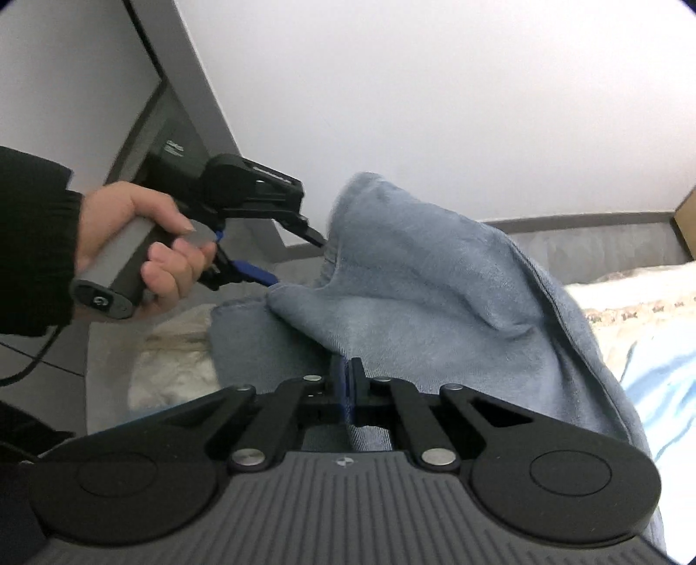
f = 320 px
distance between the point at (220, 82) and the point at (135, 443) (mm): 631
3D distance between the point at (296, 488) and the point at (75, 349) (mm): 1345
the point at (370, 281) → the point at (261, 57) length (mm): 485
